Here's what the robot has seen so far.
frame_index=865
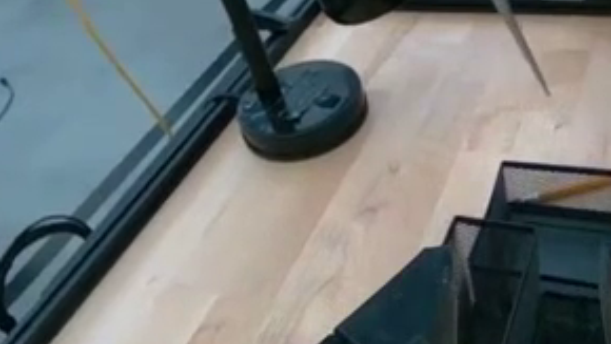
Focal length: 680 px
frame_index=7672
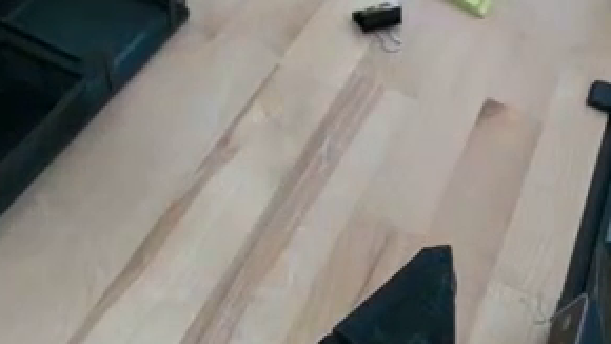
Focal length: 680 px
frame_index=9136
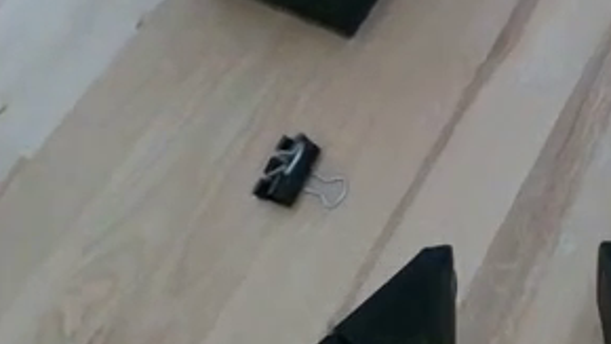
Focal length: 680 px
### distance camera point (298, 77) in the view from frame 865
approximately 70.9 centimetres

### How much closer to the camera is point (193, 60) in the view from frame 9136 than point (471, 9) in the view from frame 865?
37.9 centimetres

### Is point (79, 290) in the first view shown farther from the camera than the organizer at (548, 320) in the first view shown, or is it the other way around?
point (79, 290) in the first view shown

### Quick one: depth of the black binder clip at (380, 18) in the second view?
approximately 50.9 centimetres

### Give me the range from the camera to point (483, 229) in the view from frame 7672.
approximately 42.5 centimetres

